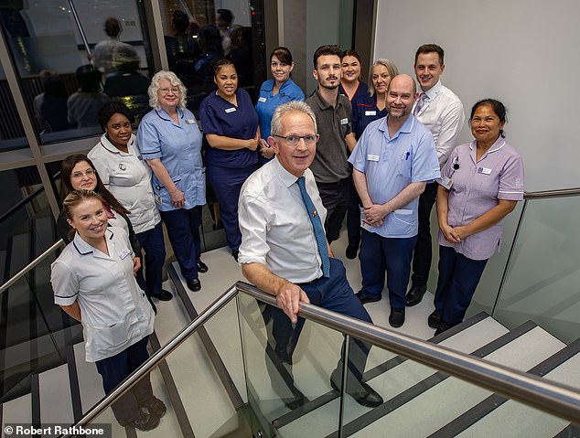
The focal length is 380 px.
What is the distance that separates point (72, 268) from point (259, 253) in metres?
1.00

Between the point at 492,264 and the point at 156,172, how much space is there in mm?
2734

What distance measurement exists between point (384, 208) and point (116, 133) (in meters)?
2.02

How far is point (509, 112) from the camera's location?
3119 millimetres

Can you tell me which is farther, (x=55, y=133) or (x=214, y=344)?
(x=55, y=133)

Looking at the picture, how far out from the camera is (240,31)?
400cm

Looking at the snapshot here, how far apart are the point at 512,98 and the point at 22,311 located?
15.4 feet

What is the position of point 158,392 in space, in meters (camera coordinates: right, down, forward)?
(-0.82, 1.08, 2.38)

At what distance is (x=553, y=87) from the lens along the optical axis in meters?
2.77

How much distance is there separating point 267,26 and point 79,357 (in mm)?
3709

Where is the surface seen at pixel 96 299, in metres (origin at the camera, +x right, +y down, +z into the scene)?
(-1.08, 0.45, 2.13)

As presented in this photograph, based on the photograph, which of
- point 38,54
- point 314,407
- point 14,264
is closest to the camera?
point 314,407

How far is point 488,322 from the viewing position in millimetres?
3031

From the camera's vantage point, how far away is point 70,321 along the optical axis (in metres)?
3.61

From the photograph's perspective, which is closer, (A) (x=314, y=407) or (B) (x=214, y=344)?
(A) (x=314, y=407)

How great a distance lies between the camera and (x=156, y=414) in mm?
2387

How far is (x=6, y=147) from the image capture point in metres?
3.52

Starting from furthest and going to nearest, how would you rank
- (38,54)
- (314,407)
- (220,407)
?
(38,54) → (220,407) → (314,407)

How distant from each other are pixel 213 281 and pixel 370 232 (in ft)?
5.26

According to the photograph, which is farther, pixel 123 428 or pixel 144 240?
pixel 144 240

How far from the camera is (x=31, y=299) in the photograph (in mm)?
3521

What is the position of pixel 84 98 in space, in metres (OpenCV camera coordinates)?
(-1.97, -1.16, 3.65)

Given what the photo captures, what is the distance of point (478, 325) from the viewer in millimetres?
2990
